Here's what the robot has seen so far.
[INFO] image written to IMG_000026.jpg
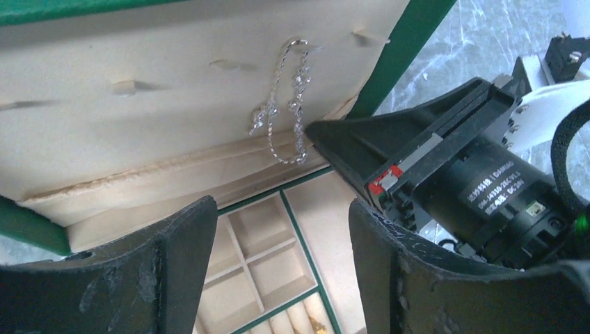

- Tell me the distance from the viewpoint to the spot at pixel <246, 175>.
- 0.233 metres
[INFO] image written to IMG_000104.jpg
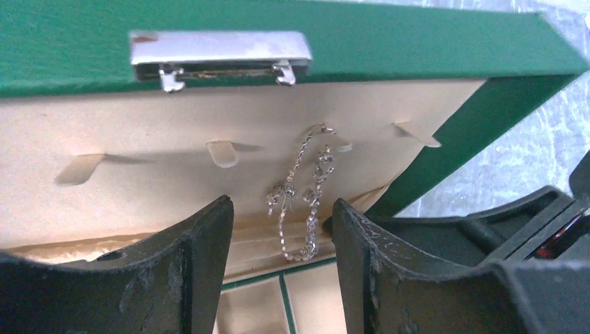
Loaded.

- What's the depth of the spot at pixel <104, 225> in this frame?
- 0.146 metres
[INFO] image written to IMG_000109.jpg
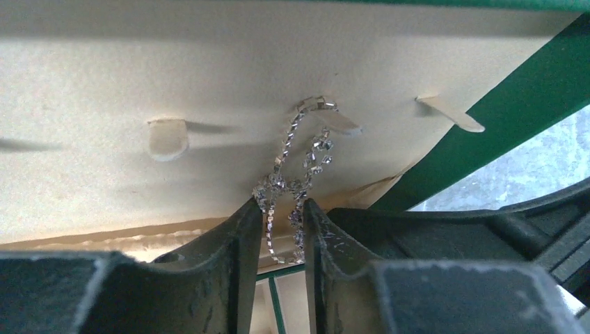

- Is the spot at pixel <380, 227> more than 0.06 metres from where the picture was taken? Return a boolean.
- True
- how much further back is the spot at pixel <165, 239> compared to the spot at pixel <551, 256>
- 0.053 metres
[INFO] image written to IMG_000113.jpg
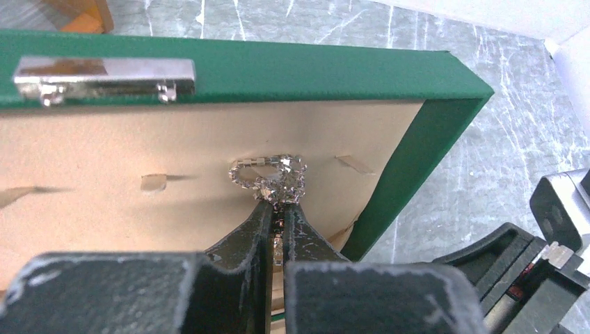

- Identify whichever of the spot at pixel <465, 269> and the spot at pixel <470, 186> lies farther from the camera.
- The spot at pixel <470, 186>
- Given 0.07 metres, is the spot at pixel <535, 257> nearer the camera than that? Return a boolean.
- False
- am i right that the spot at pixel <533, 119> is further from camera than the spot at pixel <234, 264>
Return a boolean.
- True
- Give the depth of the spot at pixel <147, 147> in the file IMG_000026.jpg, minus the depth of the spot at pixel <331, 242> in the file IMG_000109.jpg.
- 0.074 metres
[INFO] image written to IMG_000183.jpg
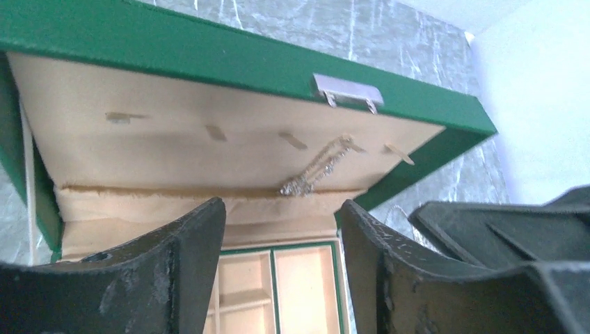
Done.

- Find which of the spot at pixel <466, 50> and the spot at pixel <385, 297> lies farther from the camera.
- The spot at pixel <466, 50>
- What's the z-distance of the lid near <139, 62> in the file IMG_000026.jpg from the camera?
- 0.115 metres
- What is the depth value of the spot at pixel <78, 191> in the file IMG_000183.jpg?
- 0.158 metres
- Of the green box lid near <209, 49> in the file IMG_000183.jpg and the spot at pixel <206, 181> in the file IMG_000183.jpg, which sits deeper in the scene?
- The spot at pixel <206, 181> in the file IMG_000183.jpg
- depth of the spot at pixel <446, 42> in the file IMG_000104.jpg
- 0.101 metres
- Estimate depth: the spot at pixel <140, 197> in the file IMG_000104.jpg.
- 0.134 metres
